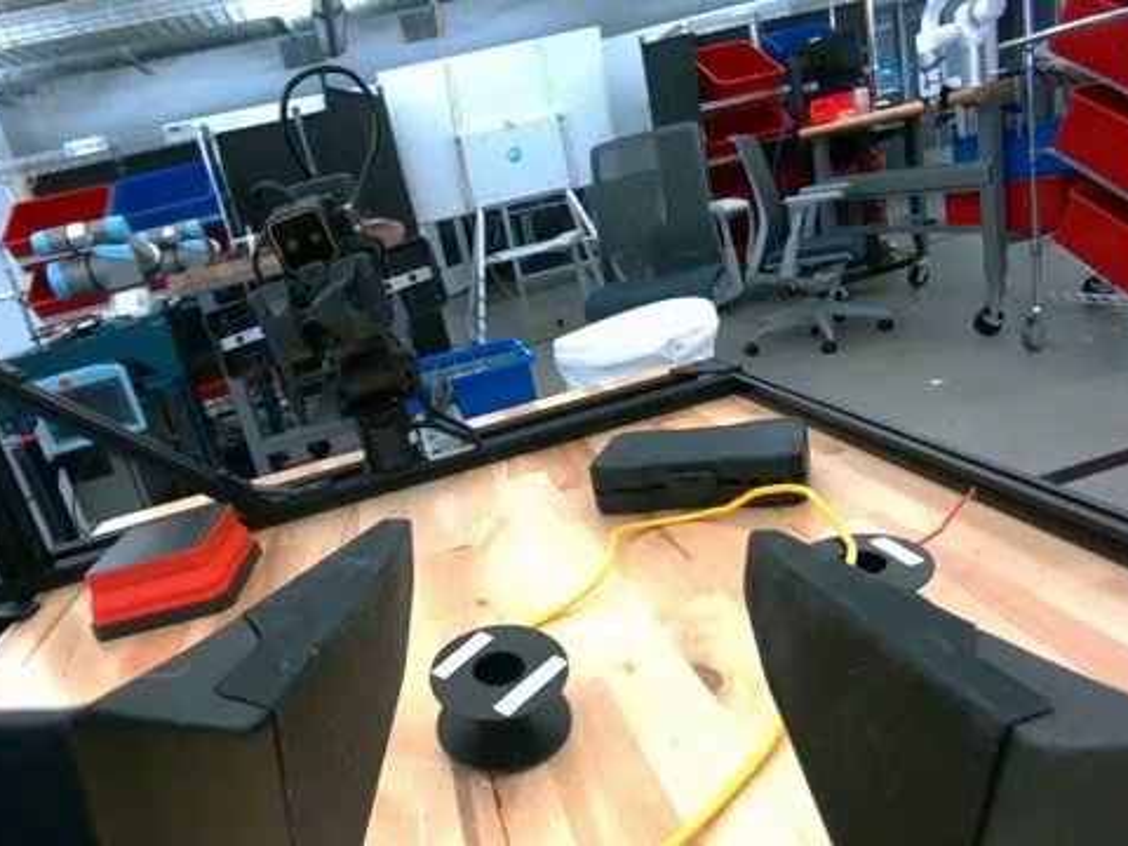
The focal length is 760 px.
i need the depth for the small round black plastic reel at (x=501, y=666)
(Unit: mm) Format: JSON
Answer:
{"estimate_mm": 379}
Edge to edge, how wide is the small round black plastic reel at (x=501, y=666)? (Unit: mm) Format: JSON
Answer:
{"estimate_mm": 57}
